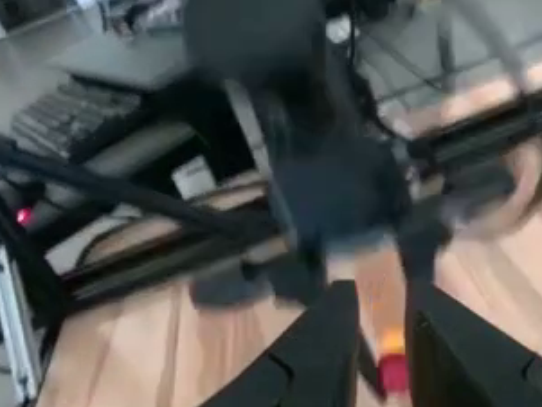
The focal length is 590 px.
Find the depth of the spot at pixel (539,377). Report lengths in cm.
7cm.
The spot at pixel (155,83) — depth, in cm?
85cm.
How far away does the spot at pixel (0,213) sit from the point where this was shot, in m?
0.61m.
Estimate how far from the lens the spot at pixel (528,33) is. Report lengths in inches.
115in.
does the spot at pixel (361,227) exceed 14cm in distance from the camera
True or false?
True.
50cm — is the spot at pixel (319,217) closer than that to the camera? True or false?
True.
